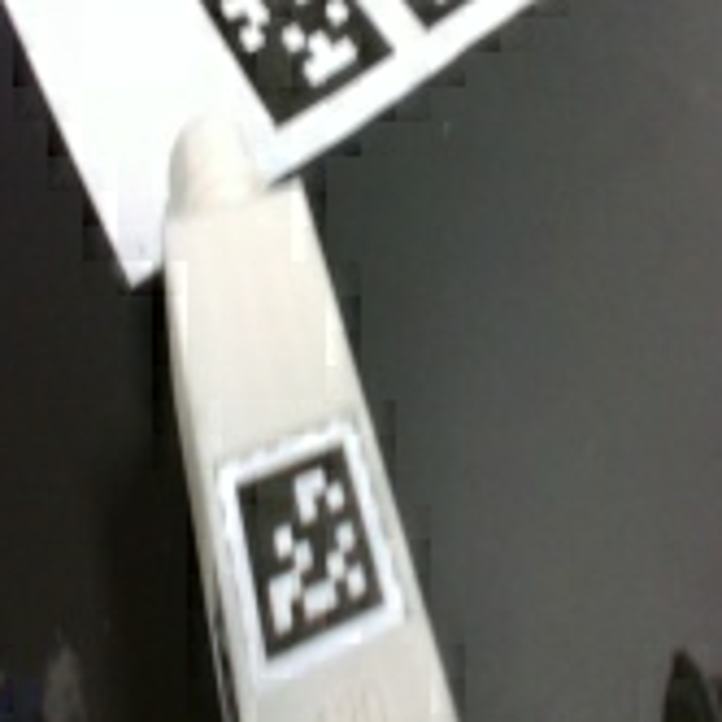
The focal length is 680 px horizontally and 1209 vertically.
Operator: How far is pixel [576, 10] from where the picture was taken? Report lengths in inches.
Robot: About 9.5 in
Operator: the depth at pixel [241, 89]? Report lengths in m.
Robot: About 0.205 m
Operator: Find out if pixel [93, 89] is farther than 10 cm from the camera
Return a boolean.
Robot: True
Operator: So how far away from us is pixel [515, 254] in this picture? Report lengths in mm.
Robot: About 188 mm
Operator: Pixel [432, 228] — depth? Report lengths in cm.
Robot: About 18.8 cm
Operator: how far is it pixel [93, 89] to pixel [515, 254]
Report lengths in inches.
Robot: About 4.8 in
